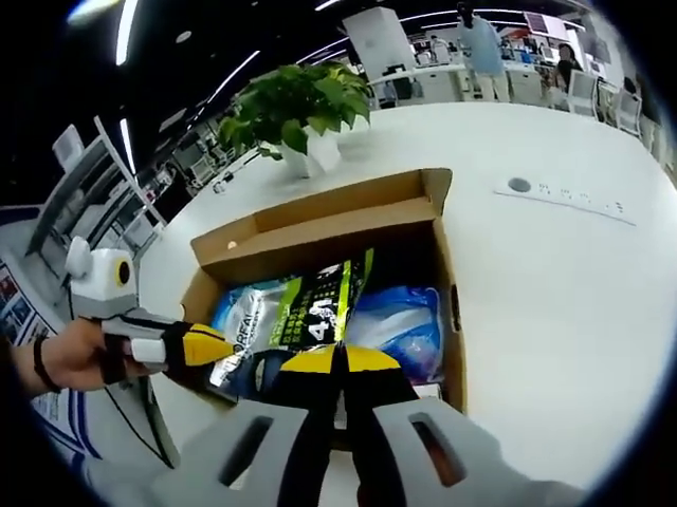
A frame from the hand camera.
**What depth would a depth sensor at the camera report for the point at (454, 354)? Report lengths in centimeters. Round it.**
10

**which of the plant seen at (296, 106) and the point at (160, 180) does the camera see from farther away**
point at (160, 180)

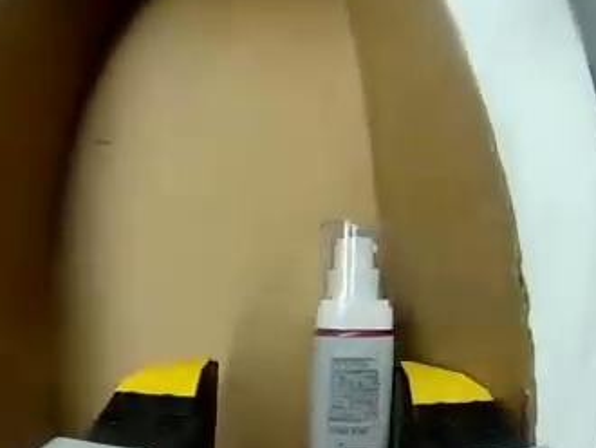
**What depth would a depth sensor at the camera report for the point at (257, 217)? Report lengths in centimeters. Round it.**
16

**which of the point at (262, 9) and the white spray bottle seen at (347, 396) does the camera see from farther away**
point at (262, 9)

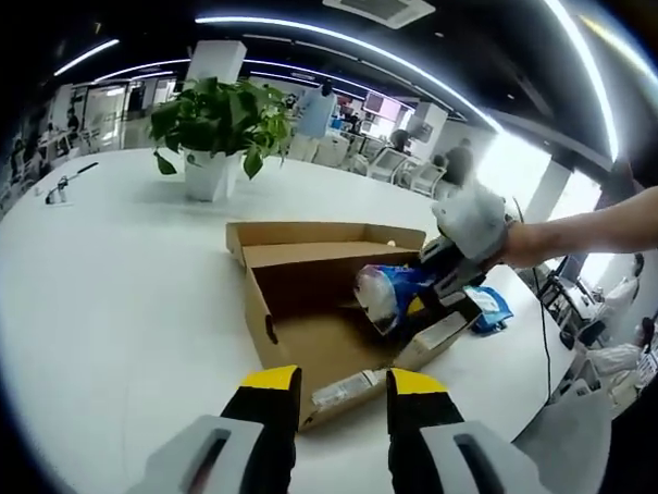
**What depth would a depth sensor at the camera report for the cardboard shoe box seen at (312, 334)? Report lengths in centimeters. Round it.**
28

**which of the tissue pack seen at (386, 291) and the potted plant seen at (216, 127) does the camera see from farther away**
potted plant

